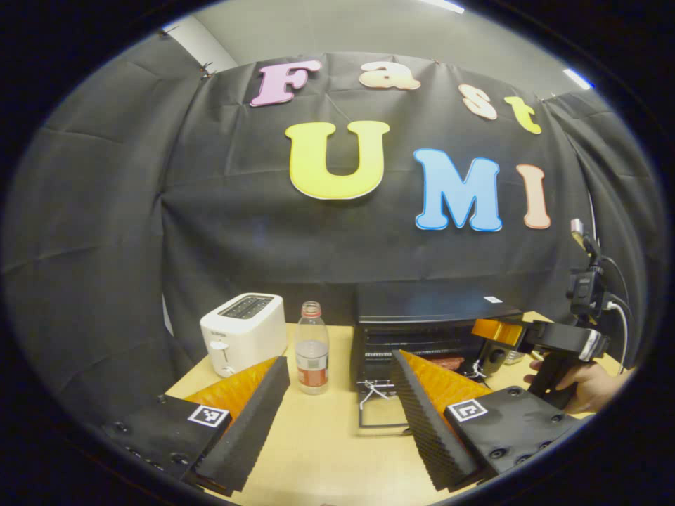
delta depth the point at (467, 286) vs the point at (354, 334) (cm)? 16.4cm
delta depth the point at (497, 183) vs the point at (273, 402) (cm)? 57.5cm
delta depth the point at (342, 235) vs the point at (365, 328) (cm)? 33.6cm
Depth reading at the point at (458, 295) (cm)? 47.7cm
